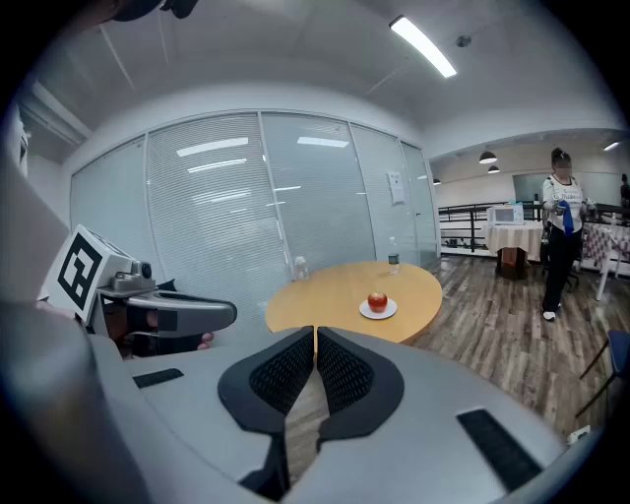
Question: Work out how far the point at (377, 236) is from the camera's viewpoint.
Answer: 1.81 metres

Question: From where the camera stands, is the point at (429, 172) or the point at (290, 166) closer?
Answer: the point at (290, 166)

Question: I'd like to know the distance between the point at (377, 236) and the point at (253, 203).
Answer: 1.47 metres

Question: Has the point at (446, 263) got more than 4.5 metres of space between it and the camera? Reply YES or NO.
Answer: NO

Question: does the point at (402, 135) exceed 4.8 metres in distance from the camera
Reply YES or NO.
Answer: NO

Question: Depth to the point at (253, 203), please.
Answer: 1.16 metres

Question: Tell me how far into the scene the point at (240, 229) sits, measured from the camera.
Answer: 1.13 metres

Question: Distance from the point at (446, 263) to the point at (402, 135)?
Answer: 2.56 metres

